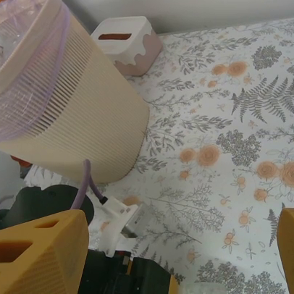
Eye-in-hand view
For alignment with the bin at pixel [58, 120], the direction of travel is left.
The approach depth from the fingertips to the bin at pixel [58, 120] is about 30 centimetres.
